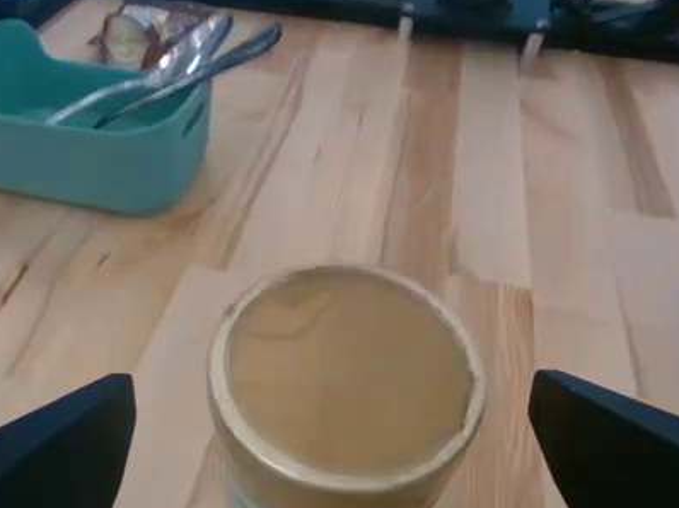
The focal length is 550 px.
Question: Which of right or left would make the claim 'the brown packet at (x=149, y=23) isn't on the gripper's ___' the truth, judging by the camera view?
Answer: right

Question: Sweeping right in the camera image, does the gripper travel toward or away from the brown packet at (x=149, y=23)?
Answer: away from

Question: A person stands in front of the camera, facing it. Which of their hands, right or left, is farther from the small teal bin at (x=120, y=167)?
Answer: left

